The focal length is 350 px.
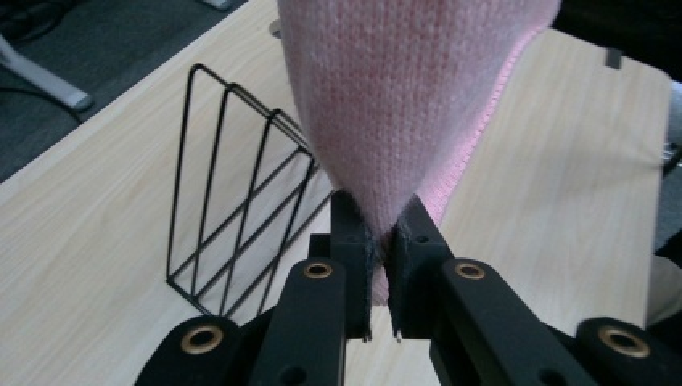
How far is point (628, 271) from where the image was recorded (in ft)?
1.15

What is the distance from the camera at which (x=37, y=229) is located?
13.09 inches

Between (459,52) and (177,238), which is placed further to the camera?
(177,238)

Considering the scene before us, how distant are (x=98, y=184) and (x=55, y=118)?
1.22 metres

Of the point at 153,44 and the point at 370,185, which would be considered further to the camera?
the point at 153,44

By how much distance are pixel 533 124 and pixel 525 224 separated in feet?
0.48

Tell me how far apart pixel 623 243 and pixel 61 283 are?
551 mm

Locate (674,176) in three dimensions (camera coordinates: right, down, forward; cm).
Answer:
(115.6, -6.0, 120.3)

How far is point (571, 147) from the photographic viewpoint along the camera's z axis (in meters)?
0.43

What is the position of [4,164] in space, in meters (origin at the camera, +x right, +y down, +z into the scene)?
(-1.119, -0.095, 1.152)

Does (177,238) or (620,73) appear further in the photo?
(620,73)

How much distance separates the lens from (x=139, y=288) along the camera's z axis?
31.2cm

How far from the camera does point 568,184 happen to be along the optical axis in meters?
0.40

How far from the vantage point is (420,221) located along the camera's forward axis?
89 mm

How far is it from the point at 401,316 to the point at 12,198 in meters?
0.43

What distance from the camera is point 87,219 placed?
0.34 m

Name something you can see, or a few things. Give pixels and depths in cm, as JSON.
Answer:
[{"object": "cloth", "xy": [402, 121], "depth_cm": 7.4}]

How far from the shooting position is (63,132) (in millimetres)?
1227
